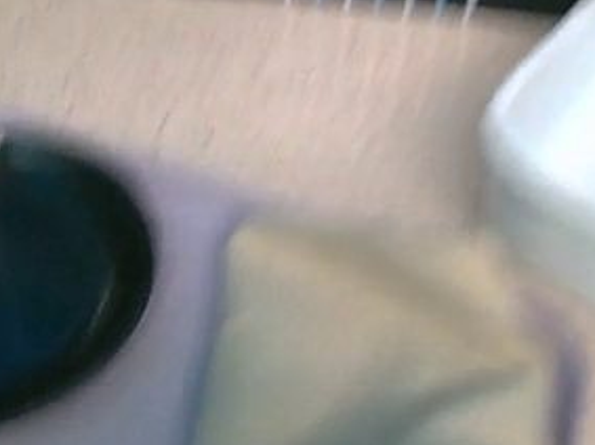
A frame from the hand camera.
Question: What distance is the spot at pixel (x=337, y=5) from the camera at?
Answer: Roughly 49.1 centimeters.

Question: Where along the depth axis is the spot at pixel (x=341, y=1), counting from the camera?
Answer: 49.4 centimeters or so.

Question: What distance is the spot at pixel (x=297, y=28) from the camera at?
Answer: 47.2 centimeters from the camera.

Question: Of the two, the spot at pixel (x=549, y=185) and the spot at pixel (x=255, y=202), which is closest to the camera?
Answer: That would be the spot at pixel (x=549, y=185).

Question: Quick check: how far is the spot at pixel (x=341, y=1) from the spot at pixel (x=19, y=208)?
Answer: Roughly 24.7 centimeters in a straight line.

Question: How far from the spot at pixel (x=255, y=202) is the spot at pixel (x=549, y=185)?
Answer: I get 12.9 centimeters.

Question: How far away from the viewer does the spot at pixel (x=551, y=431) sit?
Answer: It's 28.8 centimeters away.

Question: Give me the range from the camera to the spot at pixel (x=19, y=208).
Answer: Looks like 34.1 centimeters.

